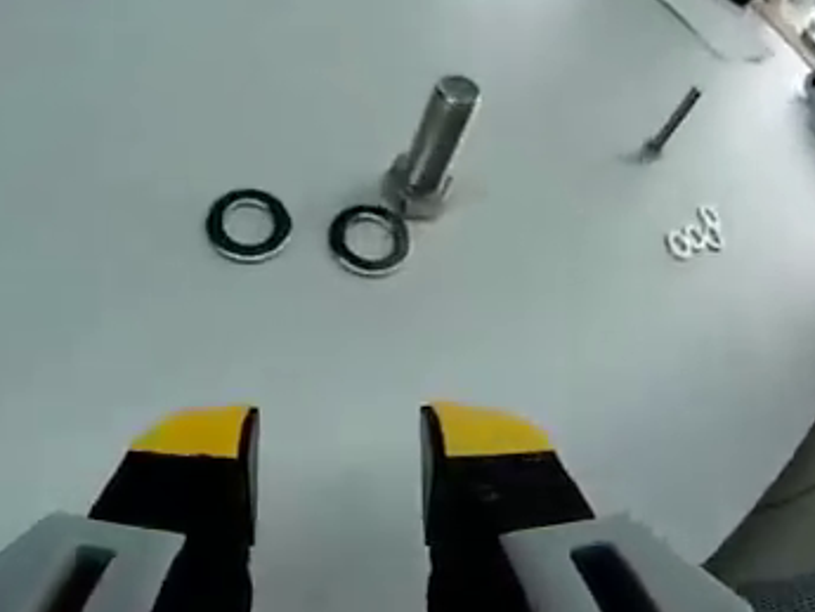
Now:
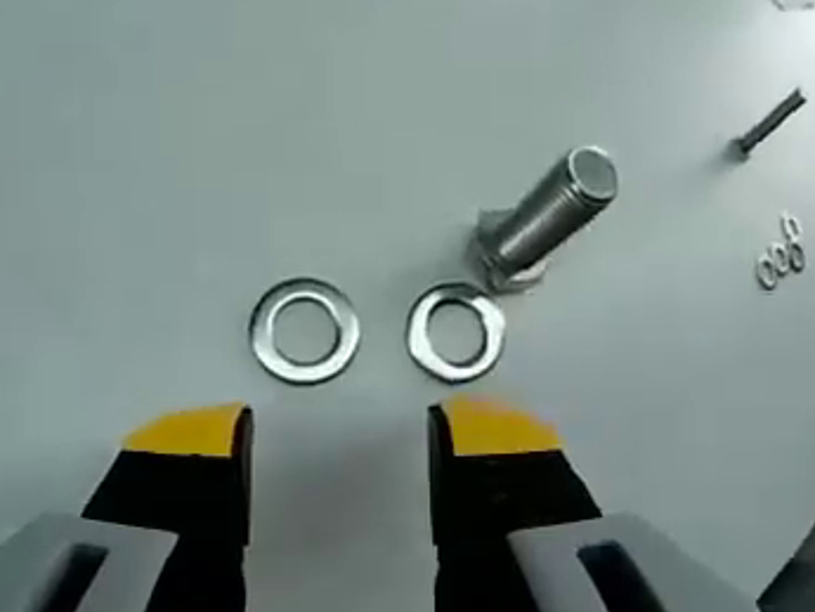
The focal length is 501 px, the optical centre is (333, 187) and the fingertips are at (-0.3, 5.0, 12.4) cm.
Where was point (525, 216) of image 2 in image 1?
[422, 143]
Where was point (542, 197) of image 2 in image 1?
[429, 121]
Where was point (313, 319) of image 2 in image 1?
[256, 218]
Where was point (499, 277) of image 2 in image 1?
[410, 204]
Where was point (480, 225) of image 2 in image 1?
[395, 166]
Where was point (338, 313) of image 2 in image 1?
[277, 216]
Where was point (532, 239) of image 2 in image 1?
[429, 161]
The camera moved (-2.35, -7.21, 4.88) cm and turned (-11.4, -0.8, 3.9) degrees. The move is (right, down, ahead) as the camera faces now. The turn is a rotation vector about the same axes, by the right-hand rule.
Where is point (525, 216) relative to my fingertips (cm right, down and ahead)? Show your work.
Same point in image 1: (422, 143)
Lens distortion: small
Without the rotation = (422, 143) rotated by (11.4, 0.8, -3.9) degrees = (426, 33)
Shift in y = 33 - 216 = -183 px
Pixels from centre = 33 - 187 = -154 px
Depth = (focal length * move down - pixels from centre * move ahead) / shift = (501 * (-7.21) - (-154) * 4.88) / (-183) = (-3612.21 - (-751.52)) / (-183) = -2860.69 / (-183) = 15.6 cm
Right of the camera ≈ 6.3 cm
Down from the camera ≈ 0.9 cm
From the fingertips = (right, down, depth) - fingertips = (6.3, 0.9, 15.6) - (-0.3, 5.0, 12.4) = (6.6, -4.1, 3.2) cm
If I closed now, would that point be between the fingertips? no
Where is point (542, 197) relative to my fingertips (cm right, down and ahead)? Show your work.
Same point in image 1: (429, 121)
Lens distortion: small
Without the rotation = (429, 121) rotated by (11.4, 0.8, -3.9) degrees = (433, 8)
Shift in y = 8 - 197 = -189 px
Pixels from centre = 8 - 187 = -179 px
Depth = (focal length * move down - pixels from centre * move ahead) / shift = (501 * (-7.21) - (-179) * 4.88) / (-189) = (-3612.21 - (-873.52)) / (-189) = -2738.69 / (-189) = 14.5 cm
Right of the camera ≈ 6.4 cm
Down from the camera ≈ 0.3 cm
From the fingertips = (right, down, depth) - fingertips = (6.4, 0.3, 14.5) - (-0.3, 5.0, 12.4) = (6.7, -4.7, 2.1) cm
If I closed now, would that point be between the fingertips? no
